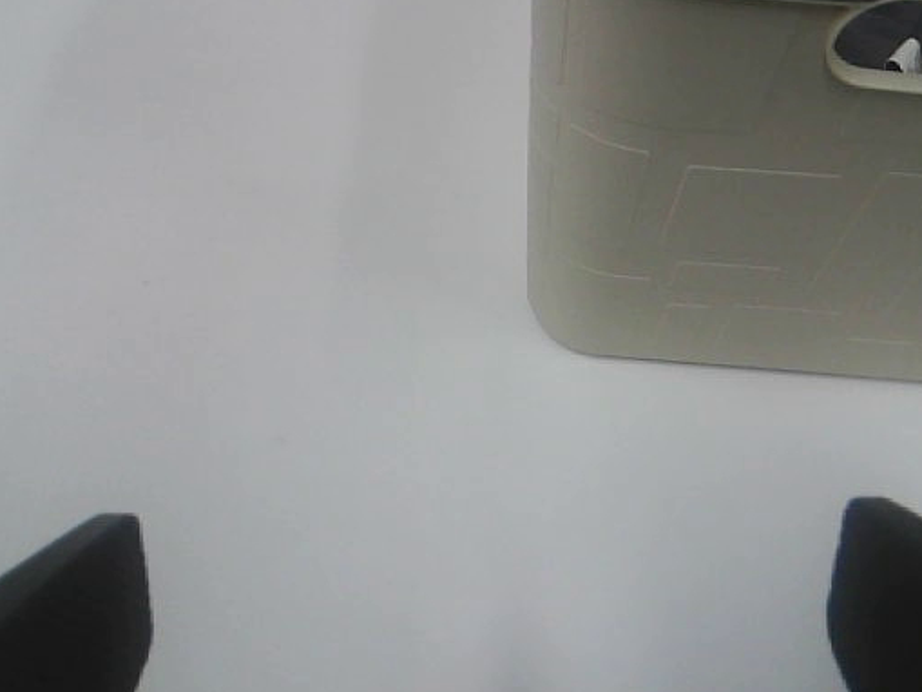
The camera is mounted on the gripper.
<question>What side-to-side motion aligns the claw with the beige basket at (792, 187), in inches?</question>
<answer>3.8 inches to the right</answer>
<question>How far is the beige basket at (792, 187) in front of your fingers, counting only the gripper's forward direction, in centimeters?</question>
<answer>about 16.7 centimeters</answer>
